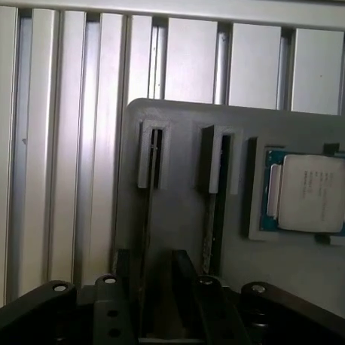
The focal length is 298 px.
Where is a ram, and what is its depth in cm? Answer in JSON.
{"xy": [147, 209], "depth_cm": 16.8}
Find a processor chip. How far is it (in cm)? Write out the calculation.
Position in the image: (311, 193)
Endpoints: (306, 231), (311, 155)
Size in pixels = sqrt((311 - 306)^2 + (231 - 155)^2) = 76 px
Actual size: about 4.2 cm
Depth = focal length * actual size / size in pixels = 298 * 4.2 / 76 = 16.5 cm
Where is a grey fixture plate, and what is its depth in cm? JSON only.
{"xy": [189, 231], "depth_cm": 17.3}
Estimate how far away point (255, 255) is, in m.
0.175
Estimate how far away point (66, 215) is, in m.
0.179
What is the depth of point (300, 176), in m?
0.161
